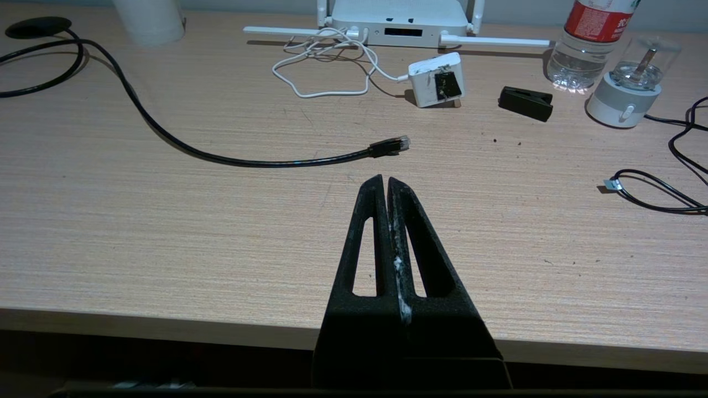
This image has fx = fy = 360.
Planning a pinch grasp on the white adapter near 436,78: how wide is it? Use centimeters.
Roughly 6 cm

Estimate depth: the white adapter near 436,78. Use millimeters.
Roughly 422 mm

